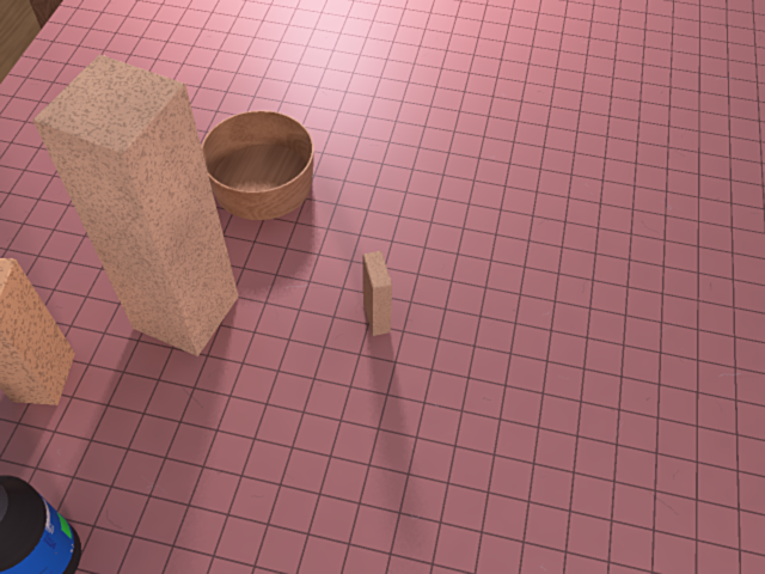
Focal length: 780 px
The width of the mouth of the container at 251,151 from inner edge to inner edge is 85 millimeters.
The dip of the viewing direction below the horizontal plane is 56°.
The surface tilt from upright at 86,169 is 0°.
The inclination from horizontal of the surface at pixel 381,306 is 90°.
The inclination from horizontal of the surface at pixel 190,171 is 90°.
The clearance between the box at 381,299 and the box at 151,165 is 91 millimeters.
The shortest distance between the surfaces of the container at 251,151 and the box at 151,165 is 62 millimeters.
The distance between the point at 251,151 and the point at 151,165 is 250 millimeters.
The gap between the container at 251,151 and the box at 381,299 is 100 millimeters.
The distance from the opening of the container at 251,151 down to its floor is 33 millimeters.
